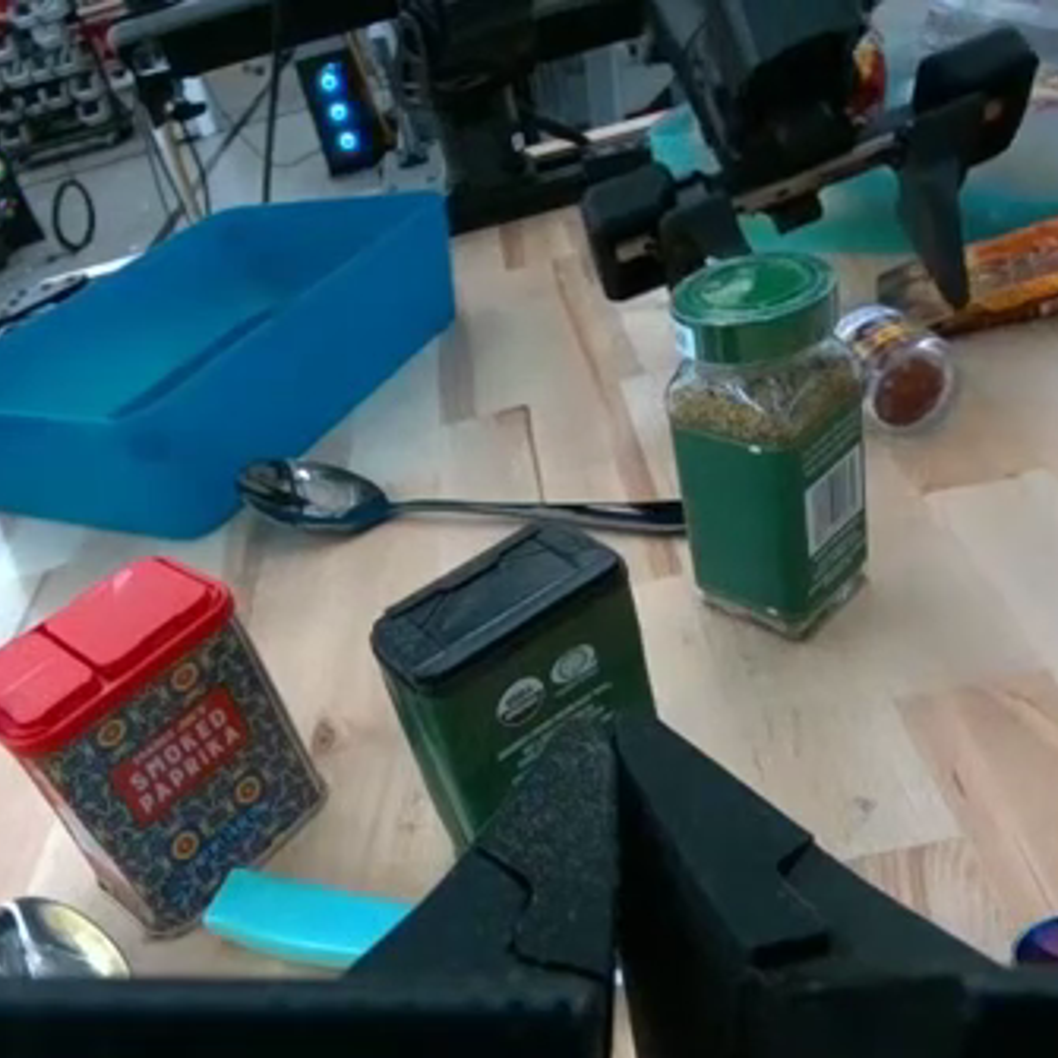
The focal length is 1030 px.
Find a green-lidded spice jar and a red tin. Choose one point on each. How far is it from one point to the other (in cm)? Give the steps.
Green-lidded spice jar: at (772, 443), depth ≈ 27.4 cm
Red tin: at (137, 743), depth ≈ 25.6 cm
Gap in the image plane ≈ 18.1 cm
Depth gap = 27.4 - 25.6 = 1.8 cm
Straight-line distance = sqrt(gap in the image plane^2 + depth gap^2) = sqrt(18.1^2 + 1.8^2) = 18.2 cm
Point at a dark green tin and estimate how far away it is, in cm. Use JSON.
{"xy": [516, 680], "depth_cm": 23.0}
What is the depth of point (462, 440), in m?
0.473
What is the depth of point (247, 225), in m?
0.642
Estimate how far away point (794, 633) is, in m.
0.317
